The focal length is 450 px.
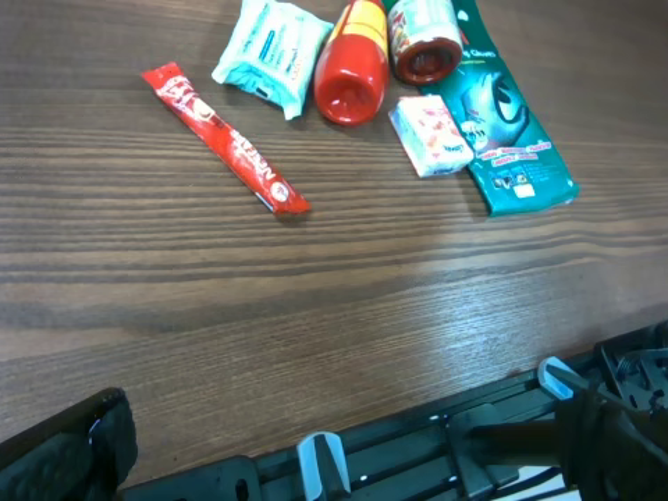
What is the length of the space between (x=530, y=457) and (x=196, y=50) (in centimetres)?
38.3

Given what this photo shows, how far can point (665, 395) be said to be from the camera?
1.226 ft

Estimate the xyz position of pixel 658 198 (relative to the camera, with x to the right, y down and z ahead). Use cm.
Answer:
(40.4, -6.5, 54.1)

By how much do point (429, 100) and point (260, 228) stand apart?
8.09 inches

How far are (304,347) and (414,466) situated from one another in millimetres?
105

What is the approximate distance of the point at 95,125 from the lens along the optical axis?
0.32 m

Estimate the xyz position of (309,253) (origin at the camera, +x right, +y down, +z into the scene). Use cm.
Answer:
(-1.8, 0.3, 33.9)

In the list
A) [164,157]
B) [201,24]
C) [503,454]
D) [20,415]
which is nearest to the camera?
[20,415]

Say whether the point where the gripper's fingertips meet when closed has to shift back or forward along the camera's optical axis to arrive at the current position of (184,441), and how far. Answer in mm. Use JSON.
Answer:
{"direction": "forward", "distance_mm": 168}

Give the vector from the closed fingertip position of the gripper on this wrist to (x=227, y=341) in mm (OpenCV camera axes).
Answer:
(-71, 25, 199)

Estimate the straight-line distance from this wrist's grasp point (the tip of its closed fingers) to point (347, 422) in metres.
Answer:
0.22

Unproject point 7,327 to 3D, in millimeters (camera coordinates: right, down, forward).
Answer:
(-181, 43, 255)

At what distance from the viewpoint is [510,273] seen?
403 millimetres

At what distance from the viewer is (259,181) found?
0.33m

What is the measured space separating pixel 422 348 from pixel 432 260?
77mm

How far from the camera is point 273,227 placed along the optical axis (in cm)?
33.7

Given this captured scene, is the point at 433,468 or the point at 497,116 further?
the point at 497,116

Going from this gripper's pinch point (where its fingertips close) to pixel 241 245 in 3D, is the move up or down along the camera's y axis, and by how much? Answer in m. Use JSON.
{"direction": "up", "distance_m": 0.037}

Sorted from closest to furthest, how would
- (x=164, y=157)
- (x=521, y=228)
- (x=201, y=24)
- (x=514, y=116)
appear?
(x=164, y=157) → (x=201, y=24) → (x=521, y=228) → (x=514, y=116)

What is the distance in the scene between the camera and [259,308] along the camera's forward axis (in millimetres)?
309

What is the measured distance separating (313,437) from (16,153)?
0.26 meters

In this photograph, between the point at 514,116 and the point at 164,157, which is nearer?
the point at 164,157

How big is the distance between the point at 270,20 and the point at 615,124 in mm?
465

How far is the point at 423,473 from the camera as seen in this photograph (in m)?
0.29

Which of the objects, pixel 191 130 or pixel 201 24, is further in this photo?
pixel 201 24

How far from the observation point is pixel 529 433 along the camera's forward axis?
256 mm

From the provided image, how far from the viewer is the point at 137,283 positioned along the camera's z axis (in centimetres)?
28.8
